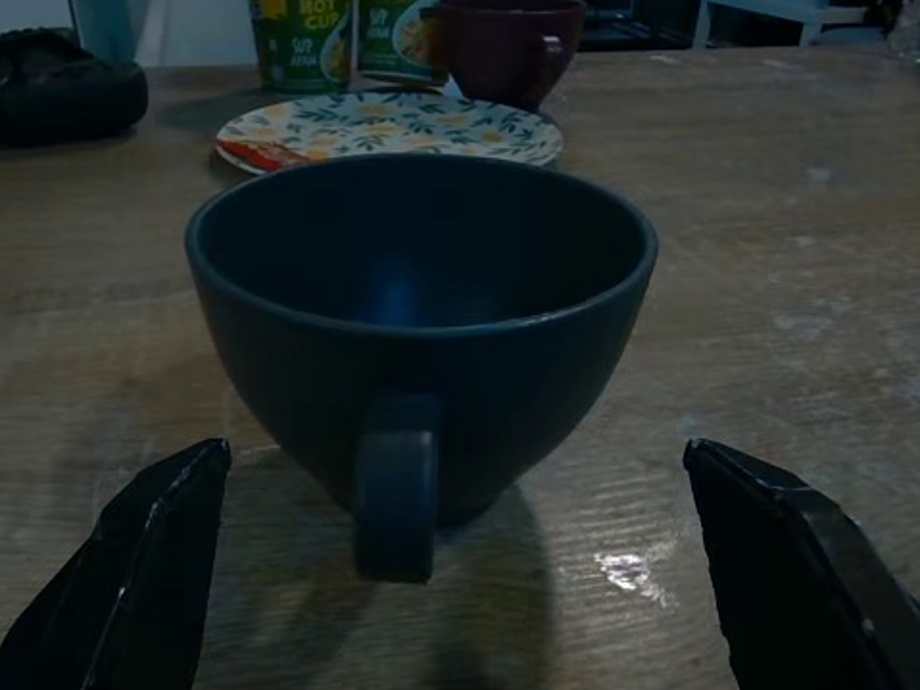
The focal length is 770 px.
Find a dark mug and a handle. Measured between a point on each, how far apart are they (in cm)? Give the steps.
Dark mug: at (419, 314), depth: about 21.2 cm
Handle: at (396, 450), depth: about 11.8 cm
Difference in the image plane: about 2.9 cm
Depth difference = 21.2 - 11.8 = 9.4 cm
Total distance = sqrt(difference in the image plane^2 + depth difference^2) = sqrt(2.9^2 + 9.4^2) = 9.8 cm
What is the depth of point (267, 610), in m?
0.163
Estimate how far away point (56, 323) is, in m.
0.270
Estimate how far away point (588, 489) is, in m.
0.196
